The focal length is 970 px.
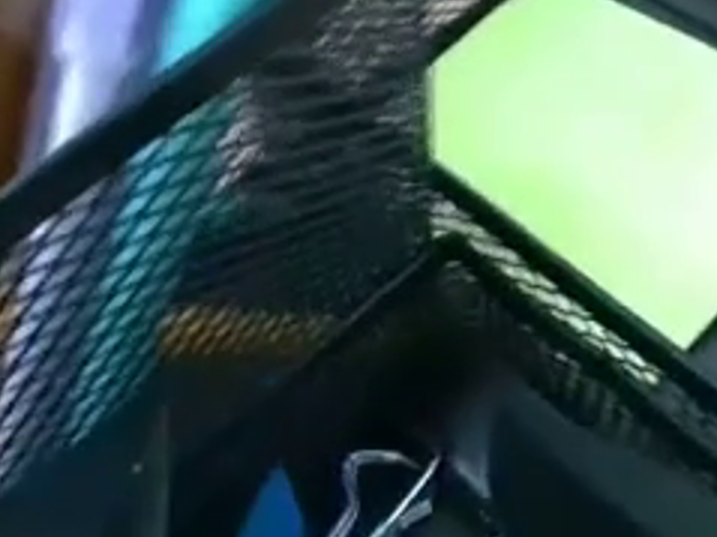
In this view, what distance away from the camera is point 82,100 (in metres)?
0.09

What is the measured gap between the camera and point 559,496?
8.8 centimetres

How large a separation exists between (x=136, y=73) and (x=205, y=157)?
0.040ft

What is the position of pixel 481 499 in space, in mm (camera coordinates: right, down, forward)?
(18, 36, 152)

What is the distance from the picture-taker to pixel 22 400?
93 millimetres

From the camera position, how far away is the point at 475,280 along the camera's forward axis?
15.6cm

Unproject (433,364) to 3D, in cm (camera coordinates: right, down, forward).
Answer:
(1.2, 1.6, 16.4)

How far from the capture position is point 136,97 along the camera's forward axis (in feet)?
0.29

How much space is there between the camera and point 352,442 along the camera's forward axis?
0.515ft

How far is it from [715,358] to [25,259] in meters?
0.12

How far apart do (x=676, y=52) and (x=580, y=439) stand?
4.96 inches

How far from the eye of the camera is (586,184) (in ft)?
0.60

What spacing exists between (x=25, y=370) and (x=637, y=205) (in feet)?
0.40

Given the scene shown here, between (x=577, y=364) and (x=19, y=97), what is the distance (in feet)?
0.30

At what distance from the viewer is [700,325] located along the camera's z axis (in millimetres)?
165

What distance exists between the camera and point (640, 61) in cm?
19.8

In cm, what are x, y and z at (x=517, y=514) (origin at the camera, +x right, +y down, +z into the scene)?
(1.5, 2.5, 9.9)
